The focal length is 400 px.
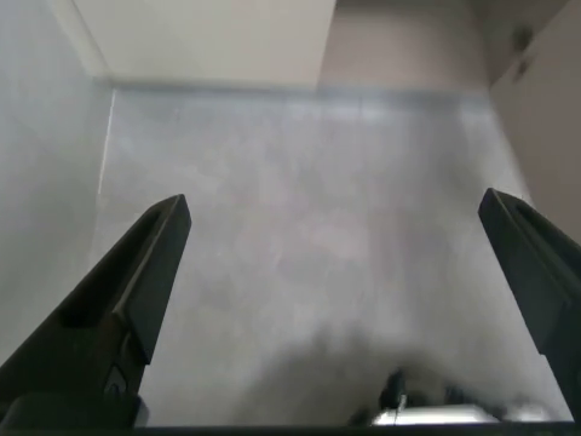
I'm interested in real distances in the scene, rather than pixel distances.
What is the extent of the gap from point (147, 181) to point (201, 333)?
32.5 cm

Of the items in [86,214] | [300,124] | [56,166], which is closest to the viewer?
[56,166]

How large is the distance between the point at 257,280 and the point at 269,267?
3.6cm

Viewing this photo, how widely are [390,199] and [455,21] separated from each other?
1.371ft

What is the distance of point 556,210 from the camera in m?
0.678

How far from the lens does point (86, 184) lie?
761 mm

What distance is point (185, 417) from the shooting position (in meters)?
0.703

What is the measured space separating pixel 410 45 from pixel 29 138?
72.0 centimetres

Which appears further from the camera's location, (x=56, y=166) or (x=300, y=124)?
(x=300, y=124)

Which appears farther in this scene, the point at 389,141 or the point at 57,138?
the point at 389,141

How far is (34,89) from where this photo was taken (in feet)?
1.926

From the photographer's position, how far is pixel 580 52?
0.614 m

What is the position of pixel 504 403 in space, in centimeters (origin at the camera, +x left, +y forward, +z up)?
(-41.7, 74.7, -36.3)

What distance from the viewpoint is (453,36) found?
84.6 centimetres

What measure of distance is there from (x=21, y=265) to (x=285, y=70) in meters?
0.541

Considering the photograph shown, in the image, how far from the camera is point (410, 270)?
817 mm

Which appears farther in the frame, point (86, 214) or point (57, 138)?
point (86, 214)

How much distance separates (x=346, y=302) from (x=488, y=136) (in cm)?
55.7

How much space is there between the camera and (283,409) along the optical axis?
0.716 meters

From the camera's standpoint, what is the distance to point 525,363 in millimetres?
778

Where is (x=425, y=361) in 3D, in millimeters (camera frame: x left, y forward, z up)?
(-264, 760, -280)

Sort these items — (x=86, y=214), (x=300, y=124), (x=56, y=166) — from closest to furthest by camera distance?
(x=56, y=166) < (x=86, y=214) < (x=300, y=124)

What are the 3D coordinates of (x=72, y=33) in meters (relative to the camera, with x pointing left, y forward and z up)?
(0.352, 0.653, 0.298)
